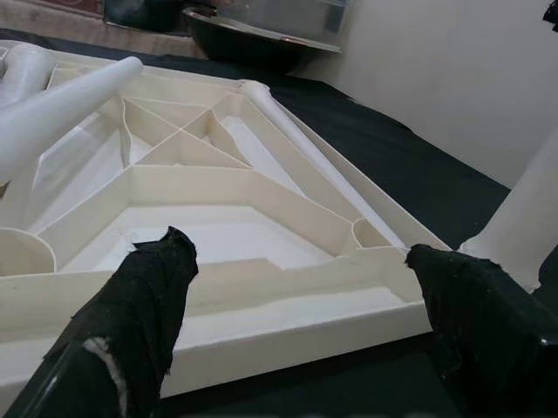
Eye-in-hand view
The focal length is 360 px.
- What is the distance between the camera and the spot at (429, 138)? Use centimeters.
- 73.0 centimeters
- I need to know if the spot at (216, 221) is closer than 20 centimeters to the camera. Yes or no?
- no
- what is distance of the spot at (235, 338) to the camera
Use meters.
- 0.143 meters
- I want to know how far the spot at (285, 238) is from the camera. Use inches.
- 10.5 inches
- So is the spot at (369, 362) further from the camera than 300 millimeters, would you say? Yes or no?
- no
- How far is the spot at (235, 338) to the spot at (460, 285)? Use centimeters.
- 9.4 centimeters
